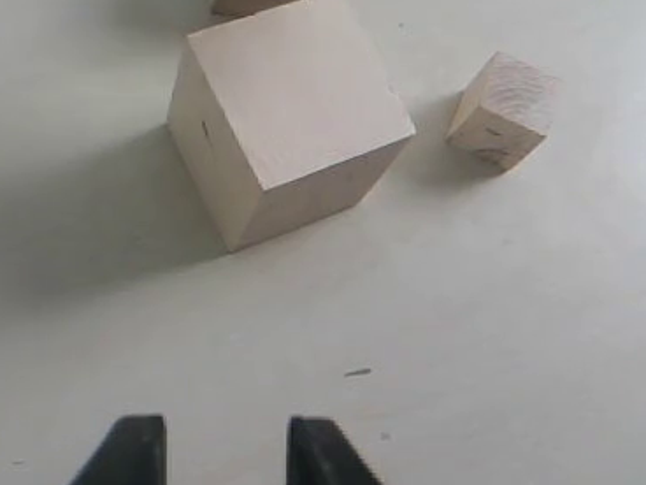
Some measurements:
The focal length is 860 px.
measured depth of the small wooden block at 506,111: 44.1 centimeters
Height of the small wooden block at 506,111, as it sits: 4.2 centimeters
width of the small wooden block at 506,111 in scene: 4.6 centimeters
